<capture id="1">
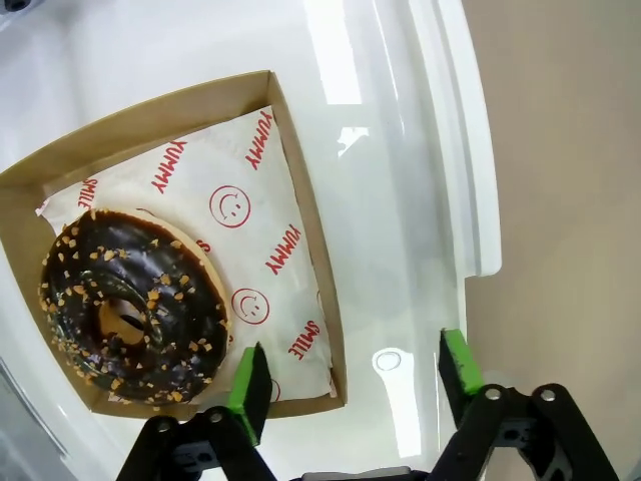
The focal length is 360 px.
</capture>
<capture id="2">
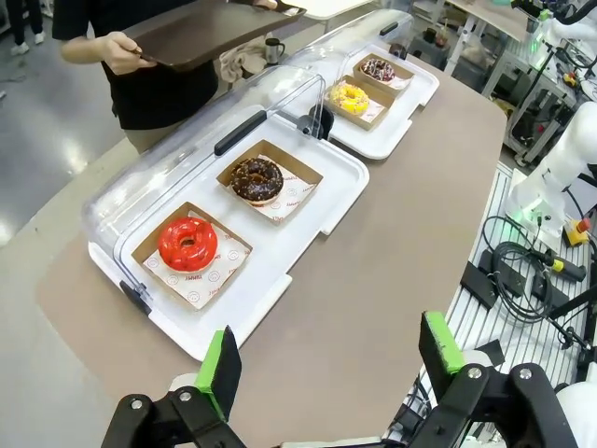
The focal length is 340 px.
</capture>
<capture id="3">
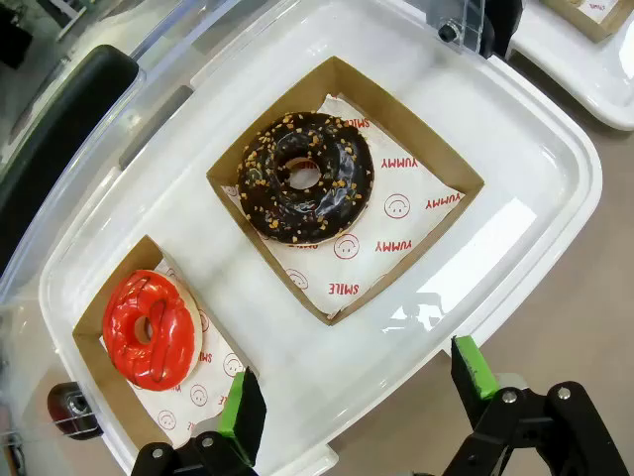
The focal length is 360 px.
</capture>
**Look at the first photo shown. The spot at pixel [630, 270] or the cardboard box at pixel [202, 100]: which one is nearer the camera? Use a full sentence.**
The nearer to the camera, of the spot at pixel [630, 270] and the cardboard box at pixel [202, 100], is the cardboard box at pixel [202, 100].

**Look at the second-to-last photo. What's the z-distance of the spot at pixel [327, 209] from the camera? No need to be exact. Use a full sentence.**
Relative to the camera, the spot at pixel [327, 209] sits at a depth of 59 centimetres.

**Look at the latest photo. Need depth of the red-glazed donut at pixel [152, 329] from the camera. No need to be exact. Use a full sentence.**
The red-glazed donut at pixel [152, 329] has a depth from the camera of 24 centimetres.

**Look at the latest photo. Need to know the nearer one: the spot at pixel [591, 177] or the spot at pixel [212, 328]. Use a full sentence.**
Of the spot at pixel [591, 177] and the spot at pixel [212, 328], the one in front from the camera's view is the spot at pixel [591, 177].

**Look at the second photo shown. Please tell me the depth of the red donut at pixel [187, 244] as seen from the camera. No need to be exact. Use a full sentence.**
The camera is separated from the red donut at pixel [187, 244] by 50 centimetres.

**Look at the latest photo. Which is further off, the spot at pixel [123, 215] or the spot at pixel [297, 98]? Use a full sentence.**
Between the spot at pixel [123, 215] and the spot at pixel [297, 98], the greater distance from the camera belongs to the spot at pixel [123, 215].

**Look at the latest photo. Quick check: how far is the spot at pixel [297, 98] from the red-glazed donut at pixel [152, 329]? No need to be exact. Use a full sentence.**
Going straight from the spot at pixel [297, 98] to the red-glazed donut at pixel [152, 329] covers 20 centimetres.

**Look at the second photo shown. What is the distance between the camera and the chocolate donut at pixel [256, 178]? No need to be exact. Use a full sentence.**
The depth of the chocolate donut at pixel [256, 178] is 58 centimetres.

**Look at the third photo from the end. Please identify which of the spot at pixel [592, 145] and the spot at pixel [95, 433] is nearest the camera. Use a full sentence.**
Of the spot at pixel [95, 433] and the spot at pixel [592, 145], the one nearer the lens is the spot at pixel [592, 145].

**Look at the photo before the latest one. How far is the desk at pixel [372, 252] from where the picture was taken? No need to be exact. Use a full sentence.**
The z-distance from the camera to the desk at pixel [372, 252] is 57 centimetres.

